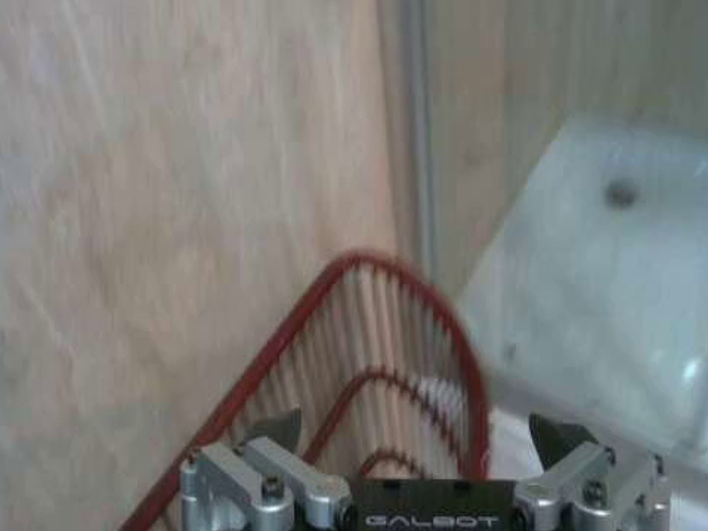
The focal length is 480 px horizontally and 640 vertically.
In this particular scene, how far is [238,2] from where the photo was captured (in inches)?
14.74

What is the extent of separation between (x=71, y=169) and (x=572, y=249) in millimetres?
475

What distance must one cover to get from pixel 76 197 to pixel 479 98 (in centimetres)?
39.0

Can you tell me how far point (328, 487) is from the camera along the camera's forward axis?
13.4cm

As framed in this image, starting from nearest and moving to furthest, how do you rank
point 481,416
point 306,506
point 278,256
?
point 306,506 → point 481,416 → point 278,256

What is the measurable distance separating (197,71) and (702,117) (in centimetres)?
42.5

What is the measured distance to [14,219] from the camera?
293 mm

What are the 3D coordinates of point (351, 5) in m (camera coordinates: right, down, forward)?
(-0.003, -0.190, 0.470)

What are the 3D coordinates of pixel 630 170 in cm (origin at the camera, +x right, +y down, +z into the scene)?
(27.4, -7.1, 45.8)

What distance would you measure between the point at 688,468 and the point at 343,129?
507mm

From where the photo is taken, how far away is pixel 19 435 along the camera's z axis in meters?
0.324

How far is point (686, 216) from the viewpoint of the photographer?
441mm

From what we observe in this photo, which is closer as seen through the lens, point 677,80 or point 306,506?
point 306,506

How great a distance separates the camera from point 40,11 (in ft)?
0.919

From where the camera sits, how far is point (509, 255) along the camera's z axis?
58.0cm

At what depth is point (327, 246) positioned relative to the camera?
1.731ft

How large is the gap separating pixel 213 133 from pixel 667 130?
401 millimetres

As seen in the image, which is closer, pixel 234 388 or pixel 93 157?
pixel 93 157

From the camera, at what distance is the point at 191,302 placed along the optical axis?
0.403 m

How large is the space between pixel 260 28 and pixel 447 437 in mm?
352

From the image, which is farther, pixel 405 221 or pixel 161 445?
pixel 405 221

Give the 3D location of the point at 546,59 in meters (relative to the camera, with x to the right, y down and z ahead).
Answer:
(0.191, -0.154, 0.467)

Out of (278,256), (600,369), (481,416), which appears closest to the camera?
(481,416)
